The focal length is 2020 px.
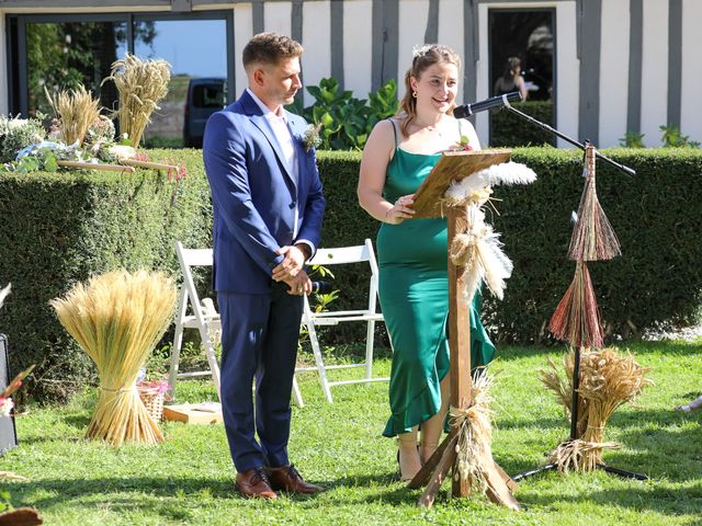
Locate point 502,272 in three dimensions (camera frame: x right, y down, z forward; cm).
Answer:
(59, 4, 780)

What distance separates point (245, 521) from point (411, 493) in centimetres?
88

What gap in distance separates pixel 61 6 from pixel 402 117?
496 inches

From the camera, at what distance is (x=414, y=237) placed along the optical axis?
8302mm

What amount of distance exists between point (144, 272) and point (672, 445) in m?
2.77

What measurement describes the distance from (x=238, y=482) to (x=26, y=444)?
2049 millimetres

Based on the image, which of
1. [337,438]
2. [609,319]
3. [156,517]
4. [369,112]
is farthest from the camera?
[369,112]

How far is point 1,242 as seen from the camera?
436 inches

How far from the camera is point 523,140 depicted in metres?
25.3

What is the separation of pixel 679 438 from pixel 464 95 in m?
10.3

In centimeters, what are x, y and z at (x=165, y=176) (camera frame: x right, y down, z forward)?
(-117, -54, 1274)

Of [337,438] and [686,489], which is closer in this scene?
[686,489]

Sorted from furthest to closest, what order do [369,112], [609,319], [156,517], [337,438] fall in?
[369,112] → [609,319] → [337,438] → [156,517]

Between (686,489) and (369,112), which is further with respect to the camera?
(369,112)

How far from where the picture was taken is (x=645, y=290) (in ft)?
48.7

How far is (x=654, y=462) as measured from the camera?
9289mm

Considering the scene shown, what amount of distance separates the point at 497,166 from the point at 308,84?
12.6 metres

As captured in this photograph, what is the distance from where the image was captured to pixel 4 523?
429cm

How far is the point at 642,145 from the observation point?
777 inches

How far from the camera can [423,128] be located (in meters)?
8.46

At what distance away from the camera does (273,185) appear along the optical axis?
8.00 metres

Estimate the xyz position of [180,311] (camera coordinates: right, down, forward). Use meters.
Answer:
(-1.00, 0.29, 11.87)

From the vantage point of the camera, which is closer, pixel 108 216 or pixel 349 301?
pixel 108 216
